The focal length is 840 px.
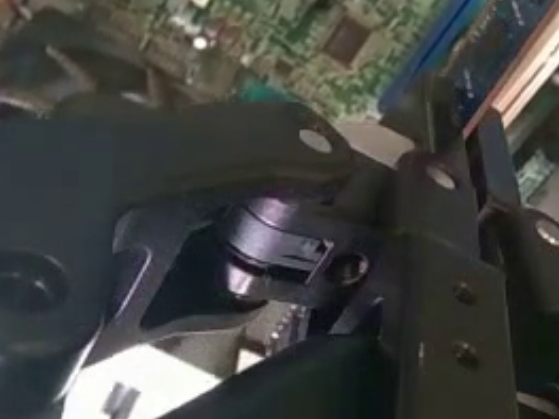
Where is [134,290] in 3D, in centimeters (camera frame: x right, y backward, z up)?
(-1.5, -9.5, -0.9)

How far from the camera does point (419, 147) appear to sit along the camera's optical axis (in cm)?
13.4

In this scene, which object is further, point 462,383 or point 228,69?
point 228,69

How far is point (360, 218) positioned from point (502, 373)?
39 mm

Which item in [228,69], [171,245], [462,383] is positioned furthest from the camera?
[228,69]

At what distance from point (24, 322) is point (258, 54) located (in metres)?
0.302

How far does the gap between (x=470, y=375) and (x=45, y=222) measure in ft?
0.138

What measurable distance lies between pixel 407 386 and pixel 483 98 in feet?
0.265

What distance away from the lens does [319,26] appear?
0.352 m

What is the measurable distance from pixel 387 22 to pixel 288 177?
0.253 m

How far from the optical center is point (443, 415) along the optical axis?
0.073m

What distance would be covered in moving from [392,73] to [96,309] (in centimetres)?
29.8

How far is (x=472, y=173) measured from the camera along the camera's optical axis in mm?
138

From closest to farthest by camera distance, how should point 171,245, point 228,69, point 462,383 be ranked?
1. point 462,383
2. point 171,245
3. point 228,69

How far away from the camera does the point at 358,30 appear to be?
348 mm

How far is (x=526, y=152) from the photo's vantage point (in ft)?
1.192

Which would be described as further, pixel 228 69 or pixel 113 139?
pixel 228 69

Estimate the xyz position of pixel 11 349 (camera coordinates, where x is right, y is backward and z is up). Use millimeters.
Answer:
(-20, -70, -11)

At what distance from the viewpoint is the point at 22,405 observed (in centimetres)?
7.4

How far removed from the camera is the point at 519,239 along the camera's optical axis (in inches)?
4.61

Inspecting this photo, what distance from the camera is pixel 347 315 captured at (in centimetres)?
10.9

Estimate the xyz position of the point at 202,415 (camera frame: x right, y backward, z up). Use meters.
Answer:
(-0.006, -0.074, -0.017)
